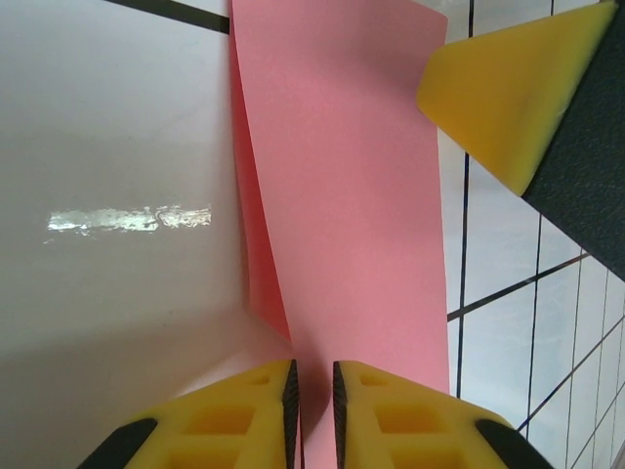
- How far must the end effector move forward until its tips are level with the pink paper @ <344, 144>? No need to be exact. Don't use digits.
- five centimetres
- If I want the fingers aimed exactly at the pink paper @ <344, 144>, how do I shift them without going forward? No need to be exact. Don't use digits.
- right: one centimetre; up: five centimetres
